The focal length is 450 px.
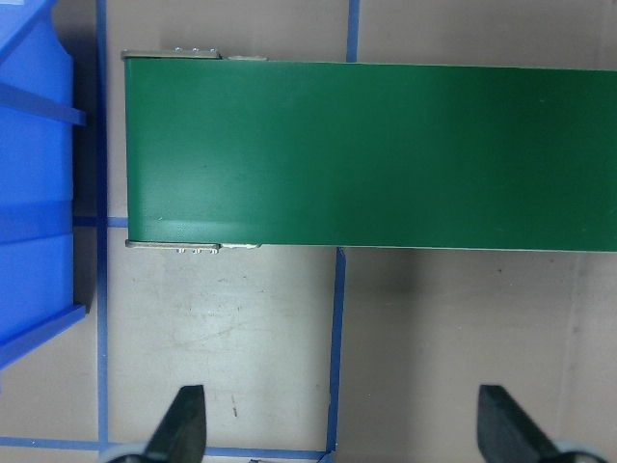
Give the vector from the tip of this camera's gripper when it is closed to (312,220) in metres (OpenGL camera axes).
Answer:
(-0.011, 0.068, -0.216)

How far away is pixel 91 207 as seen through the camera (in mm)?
443

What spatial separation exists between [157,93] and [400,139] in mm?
203

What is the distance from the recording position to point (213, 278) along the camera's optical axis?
45.2 centimetres

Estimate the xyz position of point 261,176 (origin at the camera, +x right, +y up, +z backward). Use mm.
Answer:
(-41, 48, -373)

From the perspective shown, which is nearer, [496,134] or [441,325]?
[496,134]

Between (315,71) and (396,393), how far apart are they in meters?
0.33

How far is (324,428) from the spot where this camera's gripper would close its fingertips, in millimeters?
344

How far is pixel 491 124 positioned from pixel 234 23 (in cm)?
25.3

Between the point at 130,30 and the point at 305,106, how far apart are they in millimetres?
197

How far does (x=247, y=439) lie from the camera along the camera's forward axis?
47.2cm

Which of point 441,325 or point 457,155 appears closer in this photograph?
point 457,155

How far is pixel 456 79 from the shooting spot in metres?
0.37

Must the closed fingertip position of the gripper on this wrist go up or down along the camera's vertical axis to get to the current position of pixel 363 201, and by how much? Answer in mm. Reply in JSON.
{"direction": "up", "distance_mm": 85}

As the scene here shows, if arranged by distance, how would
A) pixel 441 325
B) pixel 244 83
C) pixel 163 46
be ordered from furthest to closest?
pixel 441 325 → pixel 163 46 → pixel 244 83

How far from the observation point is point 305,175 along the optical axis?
374 mm

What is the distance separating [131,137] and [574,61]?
41.5cm

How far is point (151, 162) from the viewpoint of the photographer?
37.1cm

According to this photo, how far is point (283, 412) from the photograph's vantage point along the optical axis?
18.44 inches

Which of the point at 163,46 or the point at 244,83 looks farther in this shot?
the point at 163,46

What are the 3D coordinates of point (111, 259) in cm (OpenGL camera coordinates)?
(-20.1, -2.7, -44.9)

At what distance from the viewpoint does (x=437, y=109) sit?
369 millimetres

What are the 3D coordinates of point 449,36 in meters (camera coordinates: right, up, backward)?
(0.132, 0.188, -0.427)

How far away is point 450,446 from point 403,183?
293 millimetres

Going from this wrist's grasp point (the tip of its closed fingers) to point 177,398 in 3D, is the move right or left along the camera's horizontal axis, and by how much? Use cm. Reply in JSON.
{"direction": "left", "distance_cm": 5.2}

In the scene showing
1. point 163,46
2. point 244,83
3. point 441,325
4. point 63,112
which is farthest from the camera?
point 441,325

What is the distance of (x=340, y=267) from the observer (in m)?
0.45
